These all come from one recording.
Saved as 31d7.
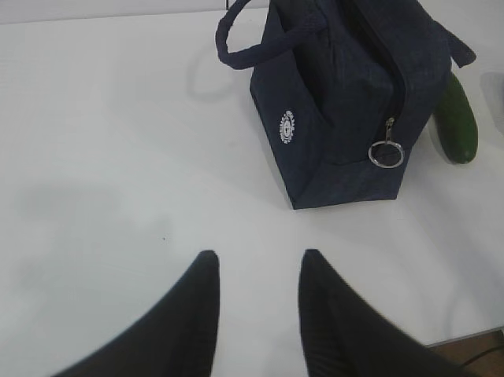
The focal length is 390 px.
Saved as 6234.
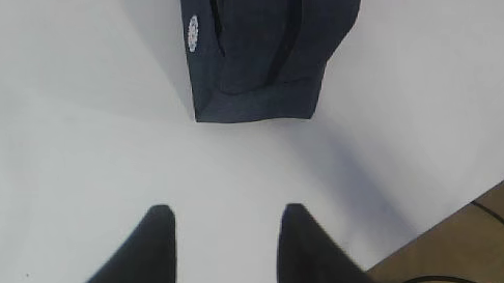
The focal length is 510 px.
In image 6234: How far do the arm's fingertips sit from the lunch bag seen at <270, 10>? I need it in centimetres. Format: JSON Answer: {"estimate_cm": 26.0}
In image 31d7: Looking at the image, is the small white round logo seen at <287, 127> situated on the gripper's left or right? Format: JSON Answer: {"estimate": "right"}
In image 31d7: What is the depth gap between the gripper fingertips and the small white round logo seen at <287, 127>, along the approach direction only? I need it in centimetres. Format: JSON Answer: {"estimate_cm": 28.5}
